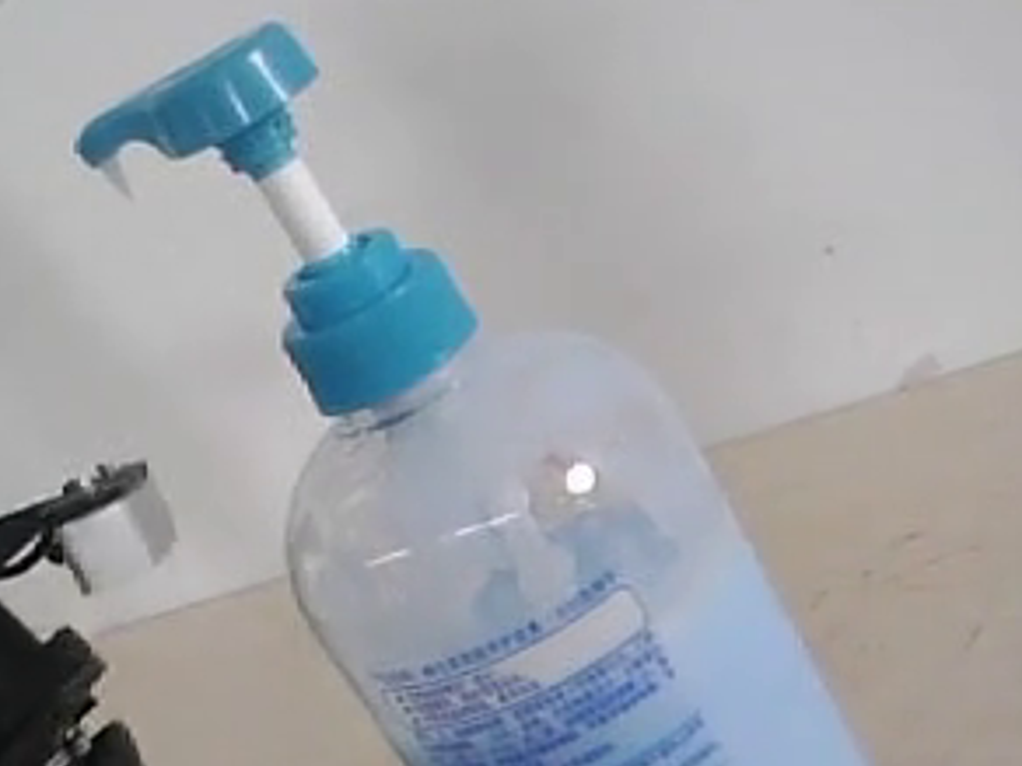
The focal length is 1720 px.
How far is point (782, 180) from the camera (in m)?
0.664
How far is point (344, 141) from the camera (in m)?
0.716
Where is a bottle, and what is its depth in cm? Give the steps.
Position in the image: (596, 715)
Opposite edges: (366, 699), (717, 483)
Span in the image = √((717 - 366)² + (699 - 483)²) = 412 px
Actual span ≈ 8.2 cm
Depth = focal length · actual span / span in the image = 1720 · 8.2 / 412 = 34.2 cm
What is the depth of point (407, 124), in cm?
70.1
